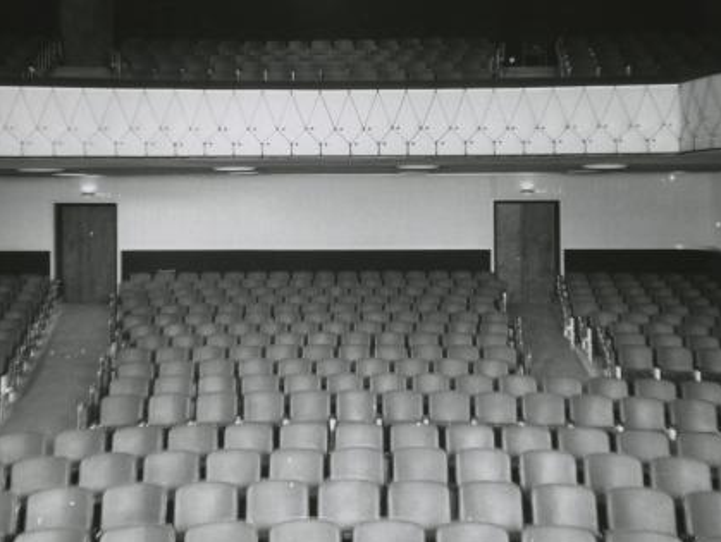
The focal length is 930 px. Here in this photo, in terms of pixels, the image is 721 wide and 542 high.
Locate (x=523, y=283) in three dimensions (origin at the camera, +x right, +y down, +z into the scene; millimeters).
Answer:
(2988, 215, 17209)

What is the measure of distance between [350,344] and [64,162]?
513 centimetres

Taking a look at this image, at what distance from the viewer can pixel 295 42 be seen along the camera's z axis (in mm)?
17829

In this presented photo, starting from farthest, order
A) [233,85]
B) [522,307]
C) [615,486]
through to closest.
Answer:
1. [522,307]
2. [233,85]
3. [615,486]

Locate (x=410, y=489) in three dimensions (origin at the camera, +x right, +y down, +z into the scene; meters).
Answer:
(0.34, 1.51, 6.49)

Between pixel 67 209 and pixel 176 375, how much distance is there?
26.8 feet

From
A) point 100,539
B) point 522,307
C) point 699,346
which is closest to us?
point 100,539

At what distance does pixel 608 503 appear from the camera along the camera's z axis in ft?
21.1

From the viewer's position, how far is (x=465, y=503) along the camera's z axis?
649cm

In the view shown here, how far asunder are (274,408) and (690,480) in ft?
12.0

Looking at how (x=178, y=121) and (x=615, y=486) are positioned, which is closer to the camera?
(x=615, y=486)

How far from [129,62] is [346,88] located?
180 inches

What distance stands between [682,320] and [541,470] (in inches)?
242

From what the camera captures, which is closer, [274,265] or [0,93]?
[0,93]

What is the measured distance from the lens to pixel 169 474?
700 cm

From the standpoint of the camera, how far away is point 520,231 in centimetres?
1714

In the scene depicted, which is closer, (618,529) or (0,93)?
(618,529)

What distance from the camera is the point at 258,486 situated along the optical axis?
645cm

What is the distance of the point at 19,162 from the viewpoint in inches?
509

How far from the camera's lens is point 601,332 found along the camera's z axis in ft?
40.3

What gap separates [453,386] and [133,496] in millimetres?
4102

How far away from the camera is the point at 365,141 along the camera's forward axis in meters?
13.5

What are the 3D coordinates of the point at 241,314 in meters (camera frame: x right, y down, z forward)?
(-1.69, 0.61, 13.21)
